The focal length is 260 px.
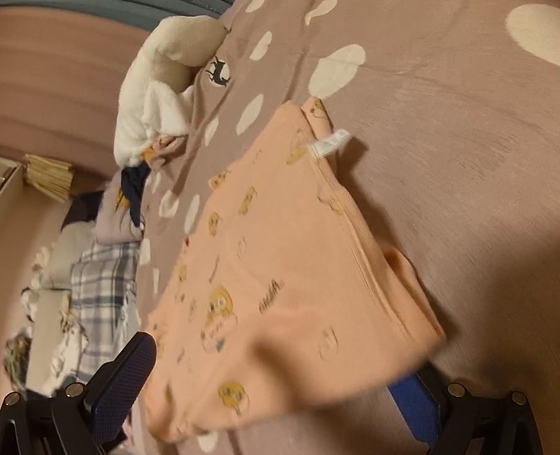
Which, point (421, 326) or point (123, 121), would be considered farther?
point (123, 121)

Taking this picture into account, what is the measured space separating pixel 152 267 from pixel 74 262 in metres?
0.820

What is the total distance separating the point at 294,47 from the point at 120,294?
0.865m

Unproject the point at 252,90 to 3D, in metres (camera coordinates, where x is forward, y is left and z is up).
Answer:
(0.366, 0.040, 0.214)

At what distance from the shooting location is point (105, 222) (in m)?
0.893

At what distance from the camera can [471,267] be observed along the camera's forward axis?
2.95 inches

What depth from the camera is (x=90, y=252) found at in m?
0.938

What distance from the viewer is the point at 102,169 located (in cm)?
141.5

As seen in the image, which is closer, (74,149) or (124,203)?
(124,203)

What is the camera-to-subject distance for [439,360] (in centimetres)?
7.2

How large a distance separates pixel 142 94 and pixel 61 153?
1214 millimetres

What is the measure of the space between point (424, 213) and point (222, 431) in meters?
0.198

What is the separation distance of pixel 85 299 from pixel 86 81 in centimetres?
116.7

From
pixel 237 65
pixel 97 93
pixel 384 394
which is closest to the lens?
pixel 384 394

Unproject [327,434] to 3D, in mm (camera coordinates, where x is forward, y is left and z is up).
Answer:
(92, -24, -94)

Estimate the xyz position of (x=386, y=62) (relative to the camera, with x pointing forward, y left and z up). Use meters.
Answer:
(0.142, -0.072, 0.114)

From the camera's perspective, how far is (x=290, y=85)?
25.1 centimetres

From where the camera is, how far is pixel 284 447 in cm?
10.5

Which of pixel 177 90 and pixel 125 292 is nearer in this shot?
pixel 177 90

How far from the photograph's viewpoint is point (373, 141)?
13.5 cm

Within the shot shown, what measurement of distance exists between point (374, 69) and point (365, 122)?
1.92 inches

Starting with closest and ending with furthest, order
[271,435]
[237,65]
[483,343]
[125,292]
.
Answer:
[483,343] < [271,435] < [237,65] < [125,292]

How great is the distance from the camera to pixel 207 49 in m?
0.507
